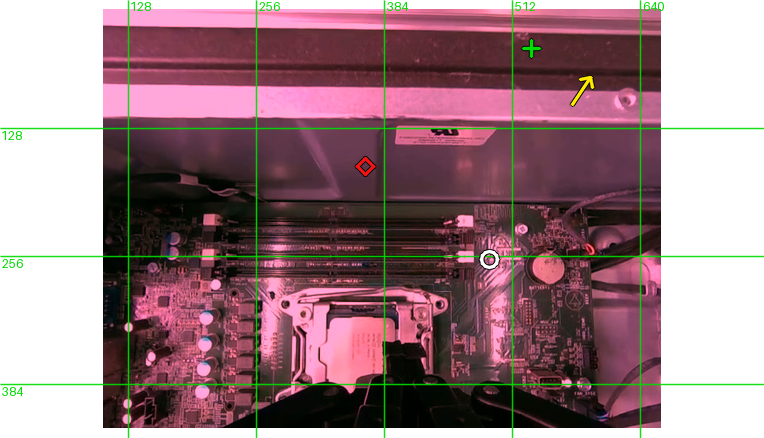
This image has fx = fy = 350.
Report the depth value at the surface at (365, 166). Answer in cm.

14.4

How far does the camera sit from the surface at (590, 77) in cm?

7.0

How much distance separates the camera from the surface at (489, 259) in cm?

21.5

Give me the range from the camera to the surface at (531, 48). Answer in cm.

6.9

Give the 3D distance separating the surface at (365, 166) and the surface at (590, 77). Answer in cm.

8.9

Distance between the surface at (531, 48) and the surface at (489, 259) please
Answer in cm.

16.1

